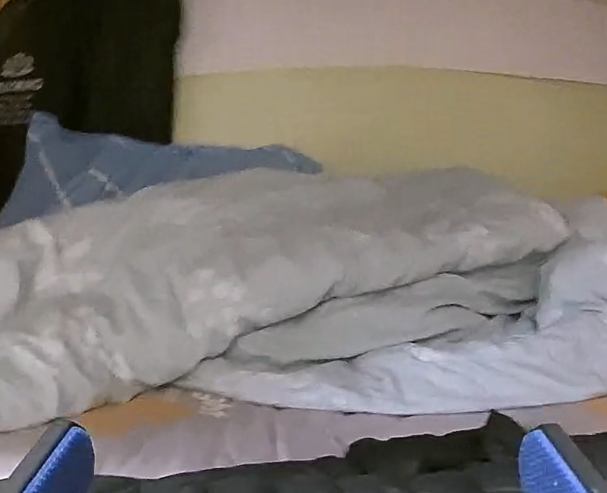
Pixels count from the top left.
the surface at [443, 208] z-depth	0.872 m
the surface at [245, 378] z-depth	0.621 m
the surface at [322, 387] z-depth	0.596 m
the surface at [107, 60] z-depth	1.077 m
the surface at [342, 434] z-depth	0.521 m
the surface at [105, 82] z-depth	1.086 m
